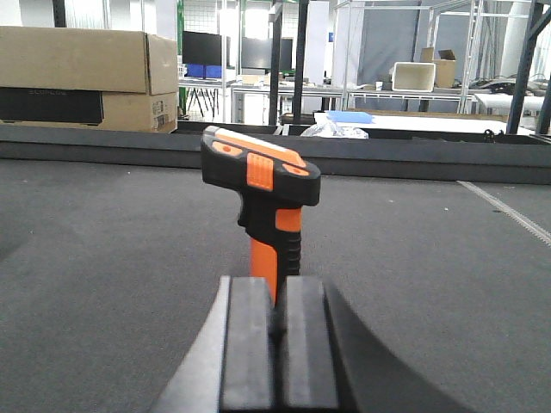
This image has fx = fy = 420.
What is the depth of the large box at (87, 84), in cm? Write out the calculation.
Actual size ~ 21.9 cm
Edge pixels: (86, 127), (90, 29)
Size in pixels = sqrt((90 - 86)**2 + (127 - 29)**2) = 98 px
Distance from the camera = focal length * actual size / size in pixels = 420 * 21.9 / 98 = 93.9 cm
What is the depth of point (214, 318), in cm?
9.8
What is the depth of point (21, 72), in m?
0.961
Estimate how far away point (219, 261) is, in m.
0.538
